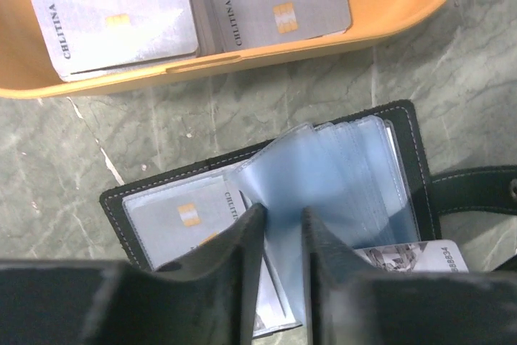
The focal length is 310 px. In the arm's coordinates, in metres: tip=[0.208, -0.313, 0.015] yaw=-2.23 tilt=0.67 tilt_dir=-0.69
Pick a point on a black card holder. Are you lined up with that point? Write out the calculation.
Black card holder: at (496, 182)
Going straight down, the gripper lands at: (283, 210)
Offset right in the image ≈ 0.095 m
Offset up in the image ≈ 0.016 m
Image right, in the arm's axes = (cos(yaw), sin(yaw)) = (cos(-2.23), sin(-2.23)) = (-0.612, -0.790)
Image up, in the arm's axes = (-sin(yaw), cos(yaw)) = (0.790, -0.612)
Move = offset right * image right + offset up * image up = 0.095 * (-0.612, -0.790) + 0.016 * (0.790, -0.612) = (-0.045, -0.085) m
Target = tip + move = (0.208, -0.313) + (-0.045, -0.085) = (0.163, -0.398) m
Length of the move = sqrt((-0.045)^2 + (-0.085)^2) = 0.096 m
Lined up (within 0.02 m)? 0.096 >= 0.02, so no
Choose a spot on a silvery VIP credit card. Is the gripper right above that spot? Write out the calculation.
Silvery VIP credit card: at (103, 34)
Going straight down, the gripper lands at: (283, 210)
Offset right in the image ≈ -0.064 m
Offset up in the image ≈ 0.073 m
Image right, in the arm's axes = (cos(yaw), sin(yaw)) = (cos(-2.23), sin(-2.23)) = (-0.612, -0.790)
Image up, in the arm's axes = (-sin(yaw), cos(yaw)) = (0.790, -0.612)
Move = offset right * image right + offset up * image up = -0.064 * (-0.612, -0.790) + 0.073 * (0.790, -0.612) = (0.097, 0.006) m
Target = tip + move = (0.208, -0.313) + (0.097, 0.006) = (0.305, -0.307) m
Length of the move = sqrt(0.097^2 + 0.006^2) = 0.097 m
Lined up (within 0.02 m)? 0.097 >= 0.02, so no
